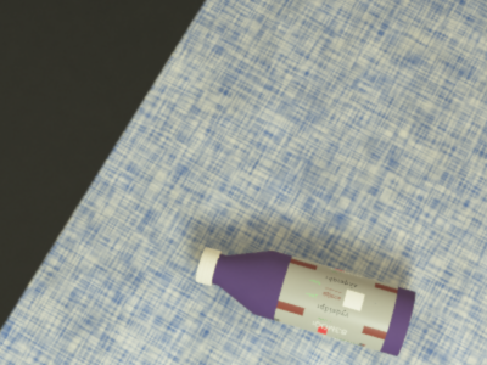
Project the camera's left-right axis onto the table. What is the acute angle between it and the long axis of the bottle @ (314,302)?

17 deg

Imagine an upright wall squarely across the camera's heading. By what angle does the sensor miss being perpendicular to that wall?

15 deg

